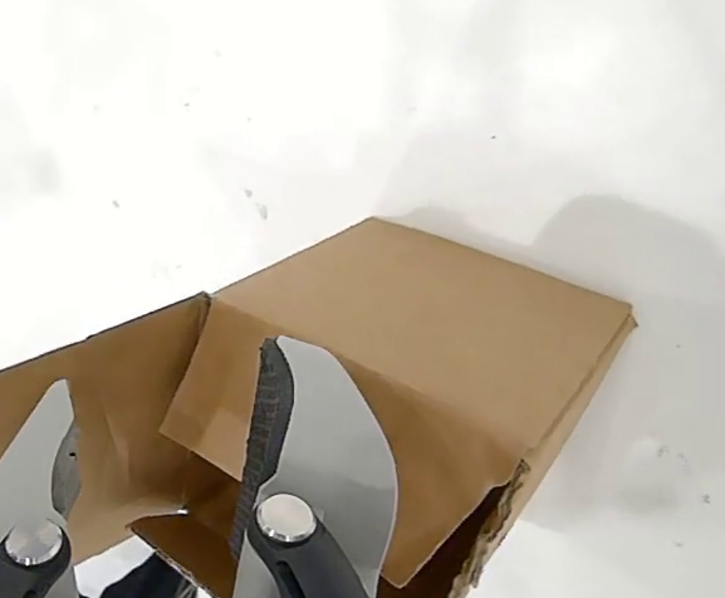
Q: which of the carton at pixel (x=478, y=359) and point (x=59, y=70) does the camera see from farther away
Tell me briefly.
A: Point (x=59, y=70), I'd say.
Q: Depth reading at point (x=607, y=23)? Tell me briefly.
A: About 16.9 centimeters from the camera.
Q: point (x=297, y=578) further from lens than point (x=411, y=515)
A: no
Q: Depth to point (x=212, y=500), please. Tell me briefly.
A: Somewhere near 16.4 centimeters.
